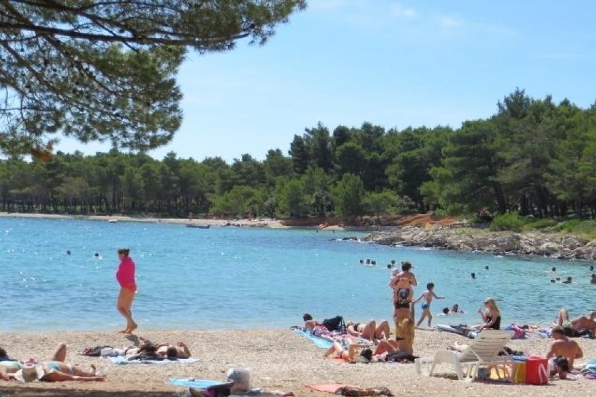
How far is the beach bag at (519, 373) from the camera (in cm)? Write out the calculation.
Edge pixels: (518, 360), (518, 383)
Actual size ≈ 31.8 cm
Size in the image = 383 − 360 = 23 px
Focal length ≈ 870 px
Depth = focal length × actual size / size in the image = 870 × 31.8 / 23 = 1202.9 cm
